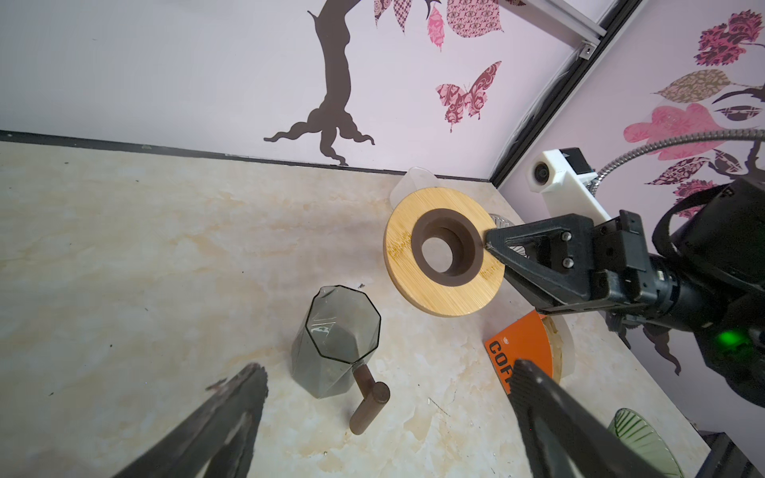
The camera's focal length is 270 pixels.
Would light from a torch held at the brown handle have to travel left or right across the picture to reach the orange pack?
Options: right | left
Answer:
right
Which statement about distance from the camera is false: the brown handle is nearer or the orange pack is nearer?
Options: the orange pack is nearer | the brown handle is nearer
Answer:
the orange pack is nearer
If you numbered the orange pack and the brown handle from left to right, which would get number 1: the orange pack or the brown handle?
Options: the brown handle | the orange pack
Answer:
the brown handle
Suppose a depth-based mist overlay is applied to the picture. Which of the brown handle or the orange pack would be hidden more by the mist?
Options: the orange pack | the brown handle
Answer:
the orange pack
